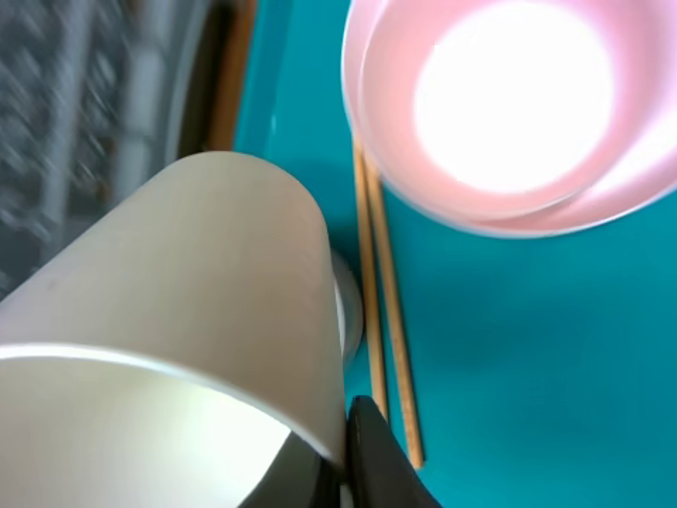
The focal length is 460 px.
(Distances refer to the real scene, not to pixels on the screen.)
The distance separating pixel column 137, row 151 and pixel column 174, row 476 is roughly 8.5 inches.
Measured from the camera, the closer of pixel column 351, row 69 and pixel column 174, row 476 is pixel column 174, row 476.
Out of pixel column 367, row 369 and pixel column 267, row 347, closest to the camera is pixel column 267, row 347.
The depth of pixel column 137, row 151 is 10.7 inches.
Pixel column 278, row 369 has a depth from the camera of 2.8 inches.
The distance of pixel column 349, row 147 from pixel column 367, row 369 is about 5.0 inches.
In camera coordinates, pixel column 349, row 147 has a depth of 10.4 inches.
